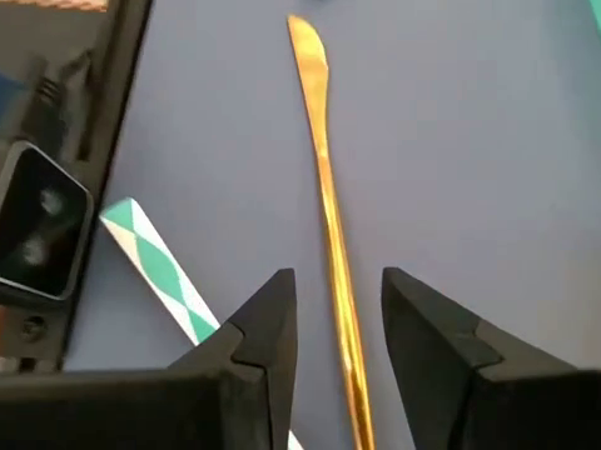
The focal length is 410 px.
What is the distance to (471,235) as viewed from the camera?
6.69 inches

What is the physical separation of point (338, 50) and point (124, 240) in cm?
13.6

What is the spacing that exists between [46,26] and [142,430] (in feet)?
0.77

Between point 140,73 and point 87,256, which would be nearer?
point 87,256

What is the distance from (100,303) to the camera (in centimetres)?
15.5

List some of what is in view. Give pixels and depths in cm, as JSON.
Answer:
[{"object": "gold knife", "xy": [327, 214], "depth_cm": 16.7}]

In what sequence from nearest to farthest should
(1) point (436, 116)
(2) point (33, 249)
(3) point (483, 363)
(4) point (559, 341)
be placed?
(3) point (483, 363) < (2) point (33, 249) < (4) point (559, 341) < (1) point (436, 116)

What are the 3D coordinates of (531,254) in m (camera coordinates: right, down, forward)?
(0.095, 0.012, 0.168)

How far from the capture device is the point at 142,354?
0.489 feet

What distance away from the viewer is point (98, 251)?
16.2 cm

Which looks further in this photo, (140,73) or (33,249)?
(140,73)

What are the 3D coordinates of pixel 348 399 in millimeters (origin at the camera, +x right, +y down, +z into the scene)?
(17, 62, 145)

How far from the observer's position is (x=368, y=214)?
0.564 ft

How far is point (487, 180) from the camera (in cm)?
17.9

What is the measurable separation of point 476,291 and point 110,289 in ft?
0.47

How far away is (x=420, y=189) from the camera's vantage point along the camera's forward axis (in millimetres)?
177

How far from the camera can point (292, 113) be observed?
18.8cm

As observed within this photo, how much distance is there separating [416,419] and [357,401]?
67mm
